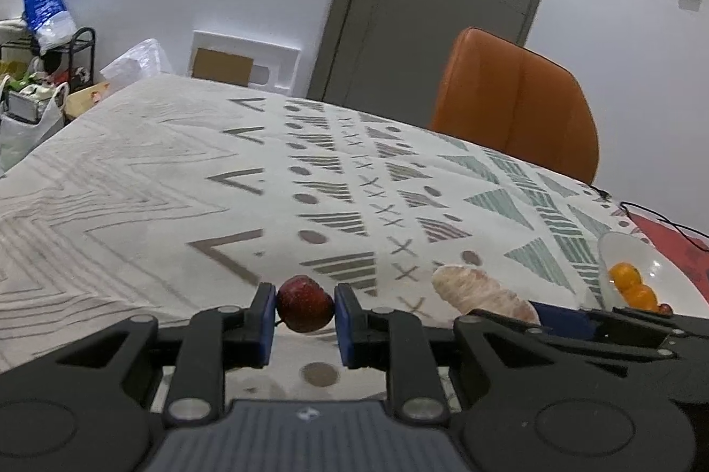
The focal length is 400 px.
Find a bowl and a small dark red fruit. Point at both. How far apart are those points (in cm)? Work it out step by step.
Bowl: at (630, 247), depth ~ 31.6 cm
Small dark red fruit: at (306, 308), depth ~ 13.2 cm
Difference across the image ~ 34.2 cm
Depth difference = 31.6 - 13.2 = 18.4 cm
Straight-line distance = sqrt(difference across the image**2 + depth difference**2) = sqrt(34.2**2 + 18.4**2) = 38.8 cm
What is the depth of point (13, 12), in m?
1.388
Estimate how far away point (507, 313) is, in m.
0.187
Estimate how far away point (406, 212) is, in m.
0.309
